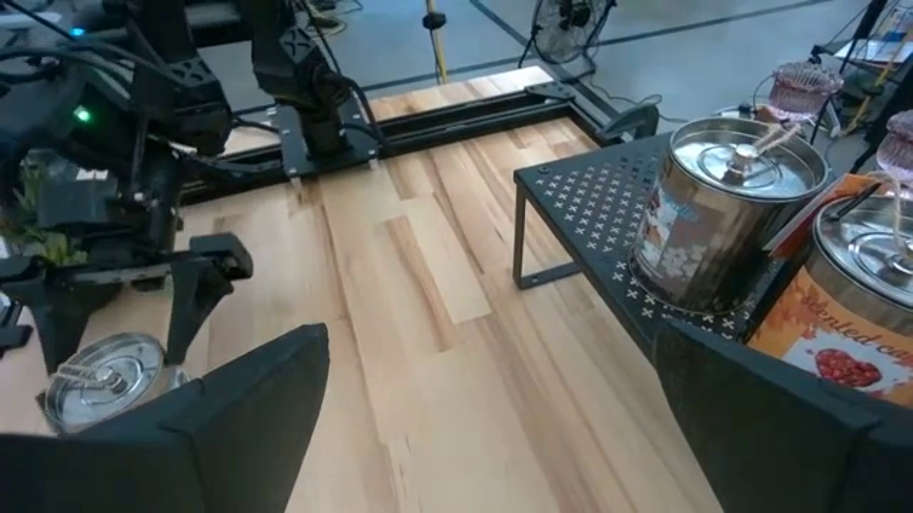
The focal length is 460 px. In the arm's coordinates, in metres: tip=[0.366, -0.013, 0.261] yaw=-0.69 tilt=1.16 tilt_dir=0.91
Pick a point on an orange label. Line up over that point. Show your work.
Orange label: at (813, 334)
Where the gripper would land: below the image
Offset right in the image ≈ 0.144 m
Offset up in the image ≈ 0.057 m
Image right, in the arm's axes = (cos(yaw), sin(yaw)) = (cos(-0.69), sin(-0.69)) = (0.771, -0.637)
Image up, in the arm's axes = (-sin(yaw), cos(yaw)) = (0.637, 0.771)
Move = offset right × image right + offset up × image up = 0.144 × (0.771, -0.637) + 0.057 × (0.637, 0.771) = (0.147, -0.048) m
New position = tip + move = (0.366, -0.013) + (0.147, -0.048) = (0.513, -0.061) m
Length of the move = √(0.147² + (-0.048)²) = 0.155 m
Lined up before the move (within 0.02 m)? 0.155 ≥ 0.02, so no
